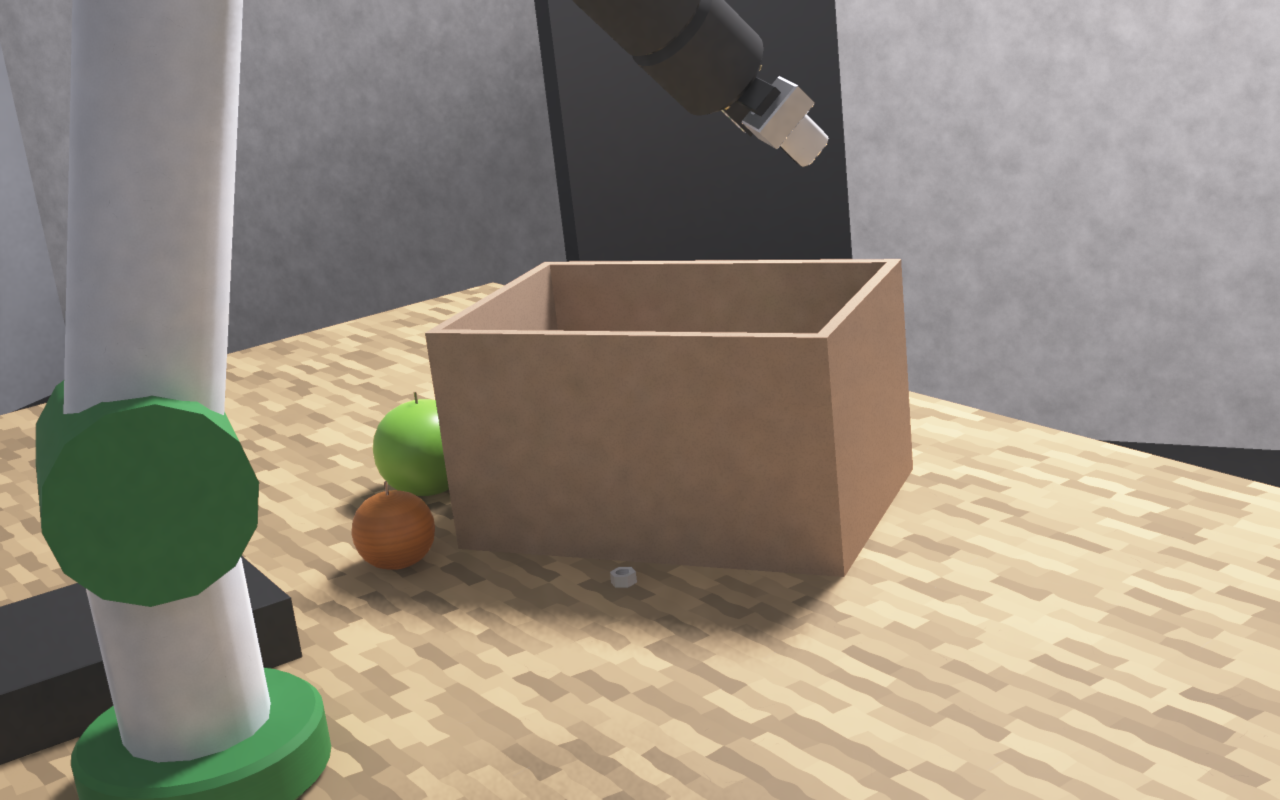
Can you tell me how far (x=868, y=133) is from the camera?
343.4 cm

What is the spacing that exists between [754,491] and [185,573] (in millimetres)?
410

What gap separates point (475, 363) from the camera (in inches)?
45.09

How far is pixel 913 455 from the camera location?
1288mm

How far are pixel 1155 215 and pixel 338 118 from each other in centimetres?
199.2

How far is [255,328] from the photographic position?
14.354 ft

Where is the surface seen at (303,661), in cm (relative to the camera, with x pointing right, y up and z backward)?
(-22.1, -17.2, -105.4)

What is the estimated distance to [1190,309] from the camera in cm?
325.9

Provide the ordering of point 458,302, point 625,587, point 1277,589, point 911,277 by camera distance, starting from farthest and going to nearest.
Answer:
point 911,277
point 458,302
point 625,587
point 1277,589

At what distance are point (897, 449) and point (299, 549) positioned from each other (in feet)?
1.527

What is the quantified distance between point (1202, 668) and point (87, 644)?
0.677 metres

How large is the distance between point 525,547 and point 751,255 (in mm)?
1369

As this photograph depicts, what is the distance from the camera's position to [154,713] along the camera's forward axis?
0.868 meters

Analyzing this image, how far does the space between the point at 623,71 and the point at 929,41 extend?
123.7 centimetres

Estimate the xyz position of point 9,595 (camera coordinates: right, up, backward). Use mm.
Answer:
(-478, -148, -1214)

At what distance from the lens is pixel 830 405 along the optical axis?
1.050 meters

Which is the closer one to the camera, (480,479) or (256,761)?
(256,761)

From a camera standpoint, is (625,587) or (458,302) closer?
(625,587)

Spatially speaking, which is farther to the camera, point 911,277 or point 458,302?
point 911,277

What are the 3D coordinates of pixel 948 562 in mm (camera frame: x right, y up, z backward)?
(210, -111, -1092)

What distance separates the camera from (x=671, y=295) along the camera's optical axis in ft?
4.206

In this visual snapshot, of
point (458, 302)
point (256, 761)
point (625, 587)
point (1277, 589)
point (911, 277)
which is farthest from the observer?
point (911, 277)

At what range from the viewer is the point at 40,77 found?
4.416 meters
